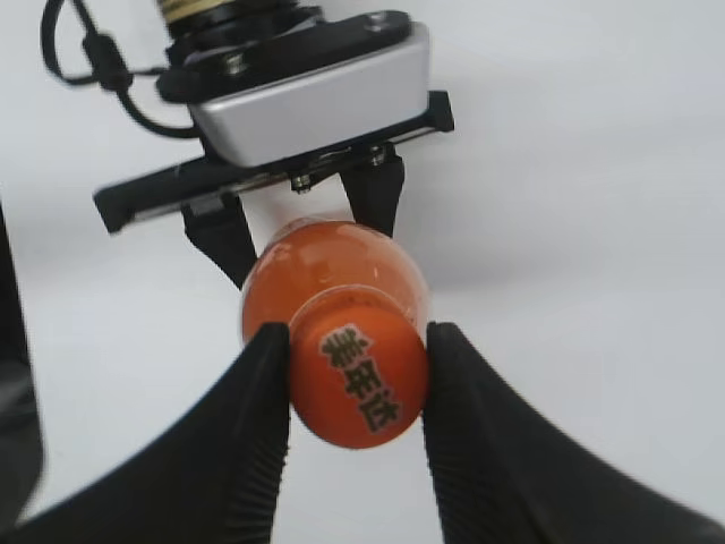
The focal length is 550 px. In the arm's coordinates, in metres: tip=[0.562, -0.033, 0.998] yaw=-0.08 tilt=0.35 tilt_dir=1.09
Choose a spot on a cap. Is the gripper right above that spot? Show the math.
Cap: pixel (359, 384)
Going straight down, the gripper lands at: (359, 367)
Gap right in the image ~ -0.002 m
Gap up in the image ~ 0.001 m
Image right, in the arm's axes = (cos(yaw), sin(yaw)) = (cos(-0.08), sin(-0.08)) = (0.997, -0.080)
Image up, in the arm's axes = (-sin(yaw), cos(yaw)) = (0.080, 0.997)
Move = gap right * image right + gap up * image up = -0.002 * (0.997, -0.080) + 0.001 * (0.080, 0.997) = (-0.002, 0.001) m
Target = tip + move = (0.562, -0.033) + (-0.002, 0.001) = (0.560, -0.032) m
Distance to move = sqrt((-0.002)**2 + 0.001**2) = 0.002 m
Lined up (within 0.02 m)? 0.002 < 0.02, so yes
